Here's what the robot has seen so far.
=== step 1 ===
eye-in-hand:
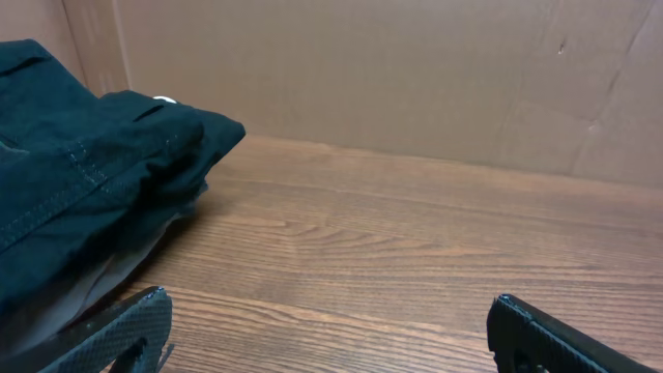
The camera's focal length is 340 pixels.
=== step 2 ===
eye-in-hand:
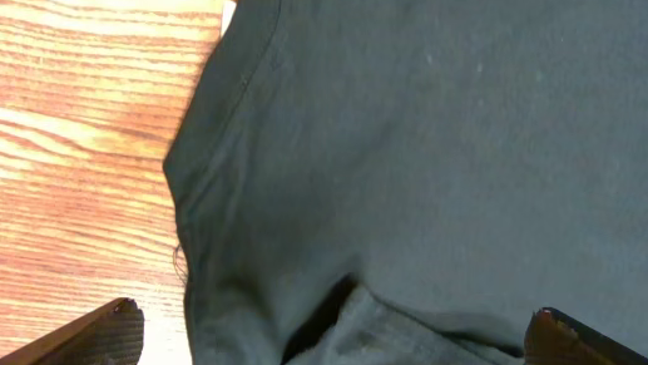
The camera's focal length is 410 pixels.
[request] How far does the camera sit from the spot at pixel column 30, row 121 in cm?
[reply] About 19.5 cm.
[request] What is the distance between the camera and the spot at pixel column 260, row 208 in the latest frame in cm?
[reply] About 21.9 cm.
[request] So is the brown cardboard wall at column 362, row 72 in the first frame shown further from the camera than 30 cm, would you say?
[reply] Yes.
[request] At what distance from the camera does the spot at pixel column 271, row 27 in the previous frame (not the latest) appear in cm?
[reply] Around 53.9 cm.
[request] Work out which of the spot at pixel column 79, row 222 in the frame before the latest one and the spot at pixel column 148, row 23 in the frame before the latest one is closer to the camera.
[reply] Pretty sure it's the spot at pixel column 79, row 222 in the frame before the latest one.
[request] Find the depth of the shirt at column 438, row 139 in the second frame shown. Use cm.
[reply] 22.2 cm, roughly.
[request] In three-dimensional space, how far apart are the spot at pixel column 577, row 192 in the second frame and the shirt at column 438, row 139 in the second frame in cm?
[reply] About 9.8 cm.
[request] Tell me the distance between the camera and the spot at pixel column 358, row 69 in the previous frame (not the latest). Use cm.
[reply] About 55.8 cm from the camera.
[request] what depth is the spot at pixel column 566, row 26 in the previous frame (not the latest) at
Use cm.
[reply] The camera is 50.0 cm from the spot at pixel column 566, row 26 in the previous frame (not the latest).
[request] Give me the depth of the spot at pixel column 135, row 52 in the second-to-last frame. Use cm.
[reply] Roughly 58.2 cm from the viewpoint.
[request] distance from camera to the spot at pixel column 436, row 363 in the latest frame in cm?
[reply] About 25.6 cm from the camera.
